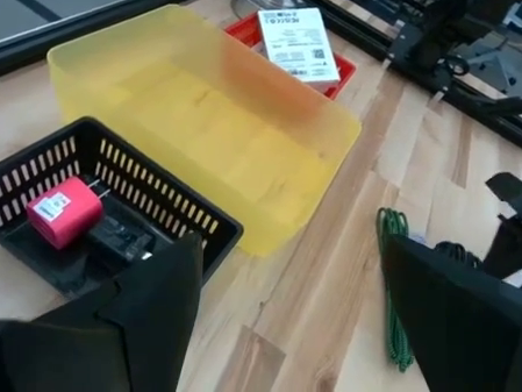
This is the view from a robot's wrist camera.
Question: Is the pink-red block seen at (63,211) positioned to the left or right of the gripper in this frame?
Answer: With the gripper as reference, the pink-red block seen at (63,211) sits to the left.

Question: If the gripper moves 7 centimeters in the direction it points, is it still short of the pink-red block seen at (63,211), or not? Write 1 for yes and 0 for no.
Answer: 1

